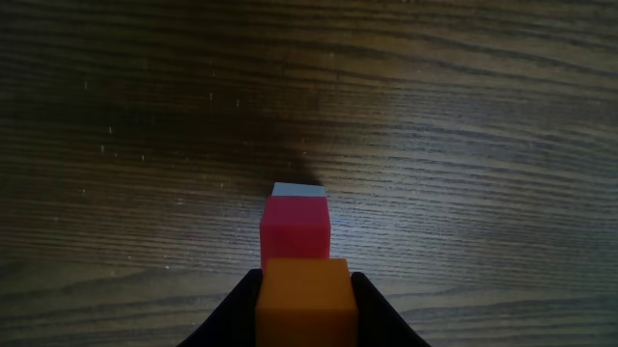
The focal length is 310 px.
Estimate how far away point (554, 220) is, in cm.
16.9
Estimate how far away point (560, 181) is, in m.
0.16
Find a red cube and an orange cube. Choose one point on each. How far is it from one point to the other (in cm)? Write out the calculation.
Red cube: pixel (294, 229), depth ≈ 11.5 cm
Orange cube: pixel (301, 308), depth ≈ 7.8 cm
Difference across the image ≈ 1.4 cm
Depth difference = 11.5 - 7.8 = 3.7 cm
Total distance = sqrt(difference across the image^2 + depth difference^2) = sqrt(1.4^2 + 3.7^2) = 4.0 cm
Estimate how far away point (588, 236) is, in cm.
17.2
